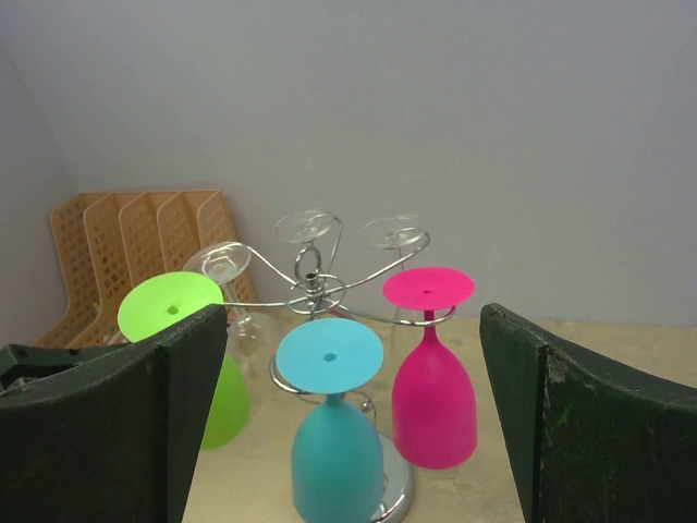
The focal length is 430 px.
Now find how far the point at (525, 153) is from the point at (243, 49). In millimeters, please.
About 451 mm
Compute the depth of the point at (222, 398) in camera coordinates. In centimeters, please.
About 37.9 cm
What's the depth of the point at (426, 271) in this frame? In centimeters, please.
About 37.9 cm
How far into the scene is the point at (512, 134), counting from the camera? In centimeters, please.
About 62.3 cm
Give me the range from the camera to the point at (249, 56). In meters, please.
About 0.643 m
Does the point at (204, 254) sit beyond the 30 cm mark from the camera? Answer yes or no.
Yes
